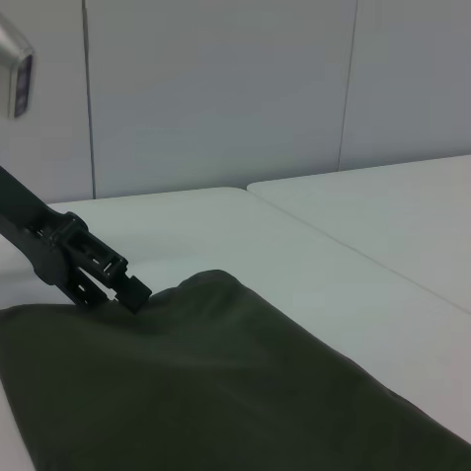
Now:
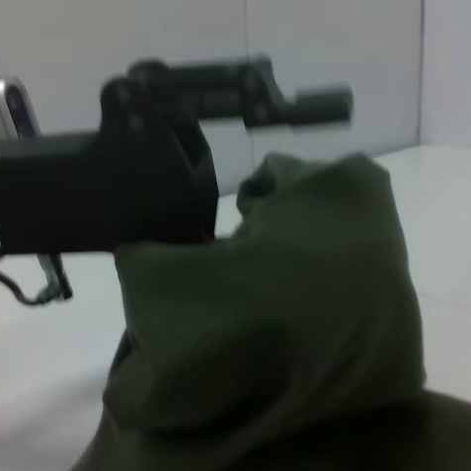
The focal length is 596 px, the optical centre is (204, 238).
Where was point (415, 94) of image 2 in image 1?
out of view
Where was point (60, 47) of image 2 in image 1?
out of view
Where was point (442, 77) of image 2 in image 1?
out of view
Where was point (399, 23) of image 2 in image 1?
out of view
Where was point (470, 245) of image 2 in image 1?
out of view
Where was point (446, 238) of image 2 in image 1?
out of view
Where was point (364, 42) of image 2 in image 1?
out of view
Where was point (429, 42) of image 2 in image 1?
out of view
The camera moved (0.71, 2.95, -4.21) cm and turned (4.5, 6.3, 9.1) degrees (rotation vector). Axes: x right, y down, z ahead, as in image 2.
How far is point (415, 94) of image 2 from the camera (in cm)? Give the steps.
In image 1: out of view, so can't triangulate
Estimated depth: about 115.5 cm
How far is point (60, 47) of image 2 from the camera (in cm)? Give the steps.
In image 1: out of view, so can't triangulate
Estimated depth: about 76.8 cm
